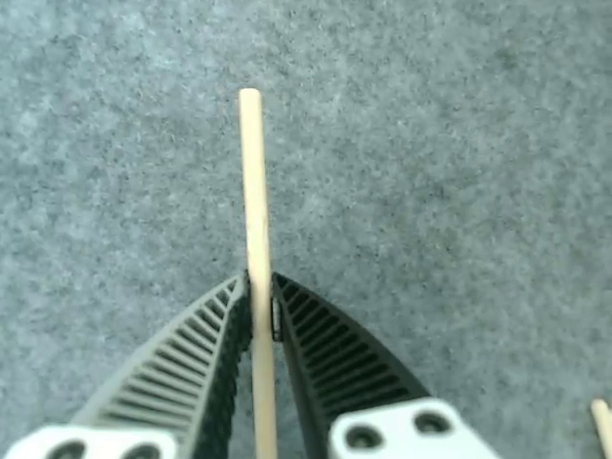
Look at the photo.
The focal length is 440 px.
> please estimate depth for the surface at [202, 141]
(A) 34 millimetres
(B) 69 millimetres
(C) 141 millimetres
C
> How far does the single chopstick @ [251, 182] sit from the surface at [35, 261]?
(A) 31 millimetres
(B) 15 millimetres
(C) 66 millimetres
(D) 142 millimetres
C
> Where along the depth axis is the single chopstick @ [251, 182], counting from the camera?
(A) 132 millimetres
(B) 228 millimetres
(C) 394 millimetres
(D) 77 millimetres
A
